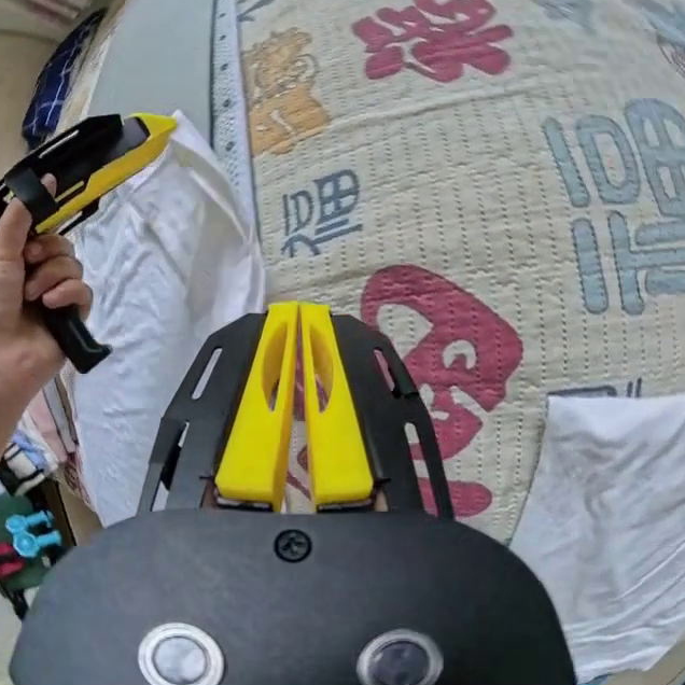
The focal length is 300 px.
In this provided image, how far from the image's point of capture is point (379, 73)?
0.691 feet

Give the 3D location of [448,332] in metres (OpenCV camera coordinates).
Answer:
(0.078, -0.007, 0.215)

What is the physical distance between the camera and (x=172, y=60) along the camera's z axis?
12.03 inches

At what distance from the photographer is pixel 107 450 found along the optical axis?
0.428 meters

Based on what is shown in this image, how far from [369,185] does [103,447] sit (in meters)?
0.606

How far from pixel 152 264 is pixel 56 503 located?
118.6 cm

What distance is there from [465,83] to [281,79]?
197 millimetres

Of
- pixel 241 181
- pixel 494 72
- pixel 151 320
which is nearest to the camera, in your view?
pixel 494 72

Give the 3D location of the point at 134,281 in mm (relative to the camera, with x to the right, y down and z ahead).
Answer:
(-285, -80, 344)

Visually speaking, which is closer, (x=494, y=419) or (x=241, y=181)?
(x=494, y=419)

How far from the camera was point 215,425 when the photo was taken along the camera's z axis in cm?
7.0

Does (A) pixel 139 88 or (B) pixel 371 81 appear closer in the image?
(B) pixel 371 81

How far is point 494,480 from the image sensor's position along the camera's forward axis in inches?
8.14

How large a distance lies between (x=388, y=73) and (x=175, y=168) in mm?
277

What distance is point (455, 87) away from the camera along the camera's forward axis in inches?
7.45

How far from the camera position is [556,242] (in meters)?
0.178

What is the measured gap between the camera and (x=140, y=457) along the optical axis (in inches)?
14.67

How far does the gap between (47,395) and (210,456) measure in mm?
854

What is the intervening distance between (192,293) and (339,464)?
29.6cm

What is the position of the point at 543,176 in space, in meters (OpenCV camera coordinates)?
(0.151, -0.114, 0.175)

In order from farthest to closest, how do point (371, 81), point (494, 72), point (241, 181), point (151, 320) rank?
1. point (151, 320)
2. point (241, 181)
3. point (371, 81)
4. point (494, 72)

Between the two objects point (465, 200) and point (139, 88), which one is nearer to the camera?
point (465, 200)

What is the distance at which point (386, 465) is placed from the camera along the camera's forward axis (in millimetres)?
68
